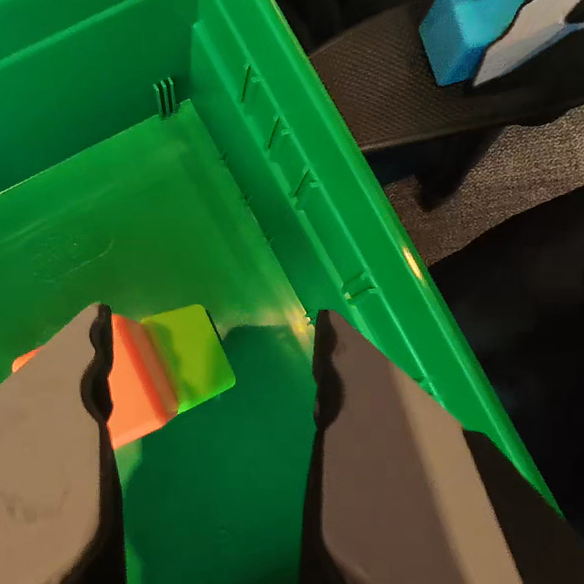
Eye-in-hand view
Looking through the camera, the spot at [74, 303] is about 26 cm away.
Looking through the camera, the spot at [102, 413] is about 10 cm away.
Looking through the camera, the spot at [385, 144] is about 37 cm away.
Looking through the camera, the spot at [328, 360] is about 11 cm away.
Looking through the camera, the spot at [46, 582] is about 6 cm away.
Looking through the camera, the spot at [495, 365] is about 30 cm away.
